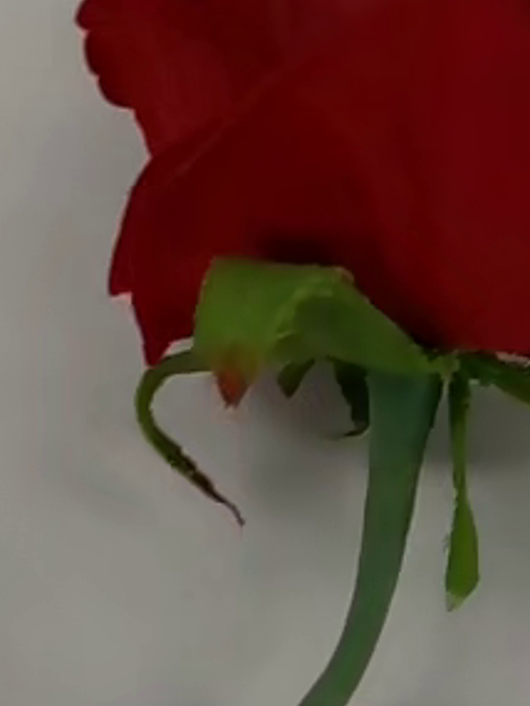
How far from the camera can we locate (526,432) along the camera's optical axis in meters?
0.142

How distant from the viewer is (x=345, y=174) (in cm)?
8.5

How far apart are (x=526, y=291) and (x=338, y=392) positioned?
0.197 feet

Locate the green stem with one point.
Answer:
(335,677)

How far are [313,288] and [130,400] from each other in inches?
3.06

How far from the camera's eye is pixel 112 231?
0.156 metres

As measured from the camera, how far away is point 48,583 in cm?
16.0

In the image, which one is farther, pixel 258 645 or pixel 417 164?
pixel 258 645

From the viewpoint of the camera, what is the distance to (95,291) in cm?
15.7

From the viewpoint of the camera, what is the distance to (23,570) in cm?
16.1

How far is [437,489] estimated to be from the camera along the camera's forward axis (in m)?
0.145

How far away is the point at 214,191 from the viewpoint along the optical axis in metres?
0.091

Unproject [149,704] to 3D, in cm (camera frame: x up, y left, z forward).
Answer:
(-5.6, 1.8, 15.6)

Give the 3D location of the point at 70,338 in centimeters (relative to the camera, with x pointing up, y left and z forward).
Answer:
(0.3, 3.2, 15.8)

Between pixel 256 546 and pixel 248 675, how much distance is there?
0.020 metres

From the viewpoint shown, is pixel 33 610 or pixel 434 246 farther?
pixel 33 610

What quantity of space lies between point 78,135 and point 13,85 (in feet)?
0.049

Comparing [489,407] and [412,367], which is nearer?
[412,367]
